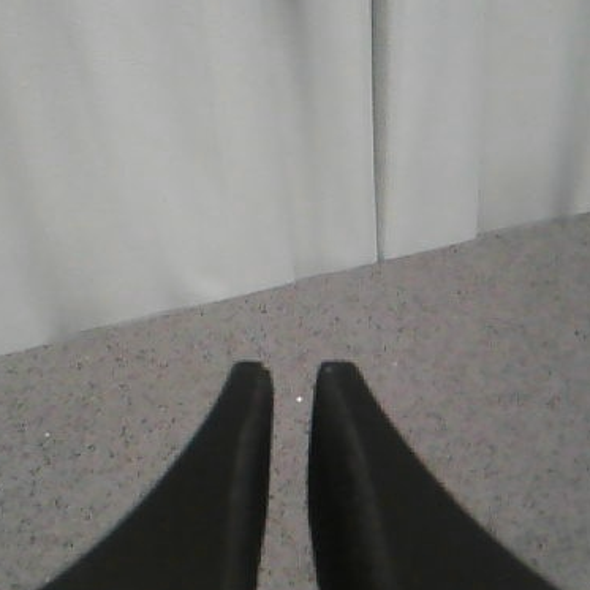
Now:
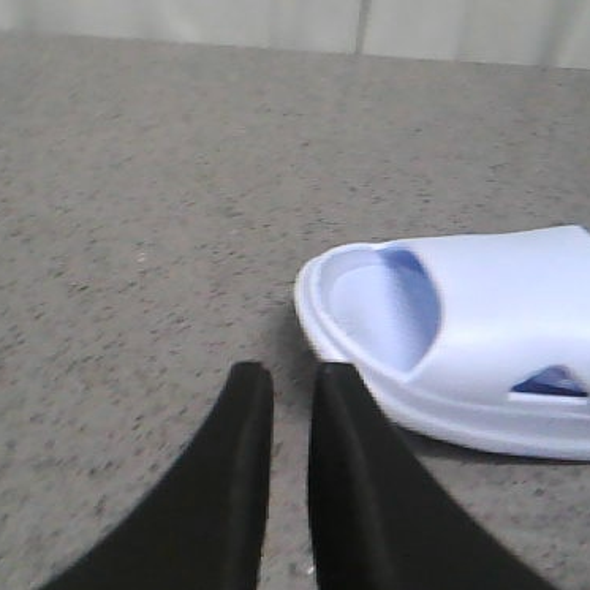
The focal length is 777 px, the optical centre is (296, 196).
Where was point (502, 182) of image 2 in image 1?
[564, 419]
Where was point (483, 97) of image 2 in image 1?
[516, 285]
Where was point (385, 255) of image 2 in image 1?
out of view
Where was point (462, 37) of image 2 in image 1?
[478, 212]
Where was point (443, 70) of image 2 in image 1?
[468, 255]
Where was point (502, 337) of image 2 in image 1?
out of view
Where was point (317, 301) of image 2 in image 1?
out of view
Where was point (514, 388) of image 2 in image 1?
out of view
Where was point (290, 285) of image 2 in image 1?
out of view
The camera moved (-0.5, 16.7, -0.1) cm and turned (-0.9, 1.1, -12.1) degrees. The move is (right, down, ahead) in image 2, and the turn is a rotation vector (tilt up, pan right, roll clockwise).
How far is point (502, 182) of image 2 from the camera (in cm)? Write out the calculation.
In image 1: (564, 419)
Lens distortion: small
Corrected for the turn = (564, 419) rotated by (0.9, -1.1, 12.1) degrees = (496, 454)
Shift in y = 454 − 182 = 272 px
Pixels from centre = 454 − 196 = 258 px
Depth = (focal length × move down − pixels from centre × move ahead) ÷ shift = (777 × 16.7 − 258 × (-0.1)) ÷ 272 = (12975.9 − (-25.8)) ÷ 272 = 13001.7 ÷ 272 = 47.8 cm
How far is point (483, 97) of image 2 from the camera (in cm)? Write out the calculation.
In image 1: (516, 285)
Lens distortion: small
Corrected for the turn = (516, 285) rotated by (0.9, -1.1, 12.1) degrees = (478, 315)
Shift in y = 315 − 97 = 218 px
Pixels from centre = 315 − 196 = 119 px
Depth = (focal length × move down − pixels from centre × move ahead) ÷ shift = (777 × 16.7 − 119 × (-0.1)) ÷ 218 = (12975.9 − (-11.9)) ÷ 218 = 12987.8 ÷ 218 = 59.6 cm
